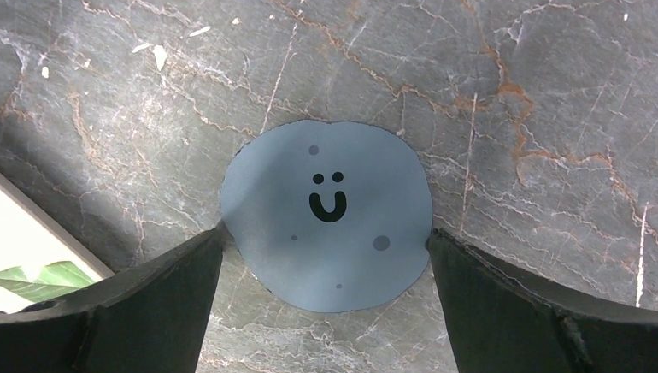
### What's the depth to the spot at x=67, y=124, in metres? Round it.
It's 0.14 m away.

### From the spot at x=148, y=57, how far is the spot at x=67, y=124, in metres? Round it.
About 0.04 m, straight-line.

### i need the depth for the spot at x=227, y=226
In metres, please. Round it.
I'd estimate 0.15 m.

